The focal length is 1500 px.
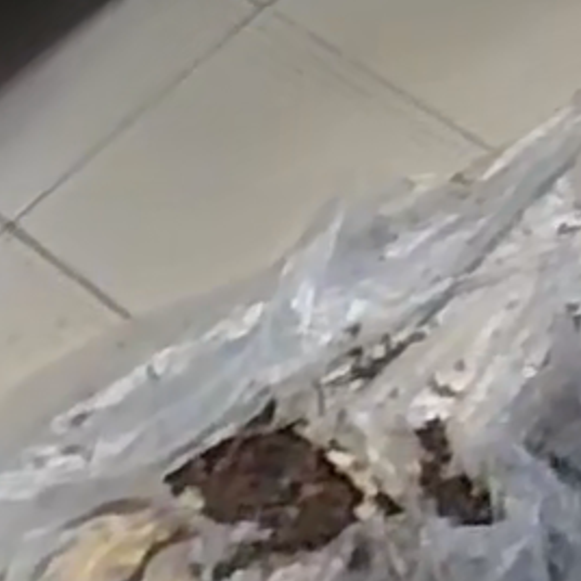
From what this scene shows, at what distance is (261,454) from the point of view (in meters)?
1.061

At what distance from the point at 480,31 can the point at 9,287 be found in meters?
0.489

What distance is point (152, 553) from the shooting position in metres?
1.022

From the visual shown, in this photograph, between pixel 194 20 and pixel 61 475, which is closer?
pixel 61 475

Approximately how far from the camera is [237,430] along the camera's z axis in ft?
3.422

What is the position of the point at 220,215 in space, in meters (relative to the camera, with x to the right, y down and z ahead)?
(-0.059, -0.063, 1.274)

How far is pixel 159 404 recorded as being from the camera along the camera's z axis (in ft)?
3.374

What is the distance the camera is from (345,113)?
1.305 meters

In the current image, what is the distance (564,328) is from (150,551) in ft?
1.115

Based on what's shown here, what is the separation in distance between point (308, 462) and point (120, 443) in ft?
0.454

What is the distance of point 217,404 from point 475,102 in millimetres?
446

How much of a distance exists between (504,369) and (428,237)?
4.58 inches

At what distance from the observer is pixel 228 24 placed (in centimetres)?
129.6

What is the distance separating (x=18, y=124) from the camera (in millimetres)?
1231

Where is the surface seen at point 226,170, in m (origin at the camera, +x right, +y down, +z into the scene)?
(-0.054, -0.102, 1.269)

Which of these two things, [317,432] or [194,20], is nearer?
[317,432]

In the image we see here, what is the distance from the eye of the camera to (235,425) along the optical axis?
1.039 meters

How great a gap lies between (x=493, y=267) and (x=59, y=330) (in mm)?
326

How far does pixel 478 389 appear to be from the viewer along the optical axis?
108.9 cm

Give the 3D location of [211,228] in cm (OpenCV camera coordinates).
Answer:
(-6.6, -5.2, 127.4)
